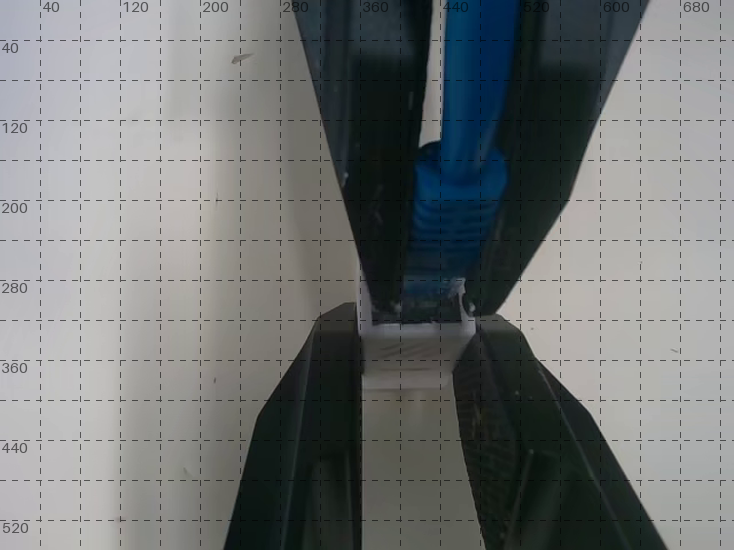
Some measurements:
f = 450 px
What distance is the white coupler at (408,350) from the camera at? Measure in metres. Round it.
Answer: 0.08 meters.
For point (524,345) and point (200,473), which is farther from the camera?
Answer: Point (200,473).
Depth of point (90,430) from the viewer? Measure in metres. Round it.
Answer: 0.11 meters.
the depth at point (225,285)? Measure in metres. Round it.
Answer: 0.12 meters.
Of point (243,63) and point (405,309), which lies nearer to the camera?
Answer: Point (405,309).
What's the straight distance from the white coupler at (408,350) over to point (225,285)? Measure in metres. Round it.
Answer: 0.06 meters.
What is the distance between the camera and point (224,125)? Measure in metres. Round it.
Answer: 0.13 meters.
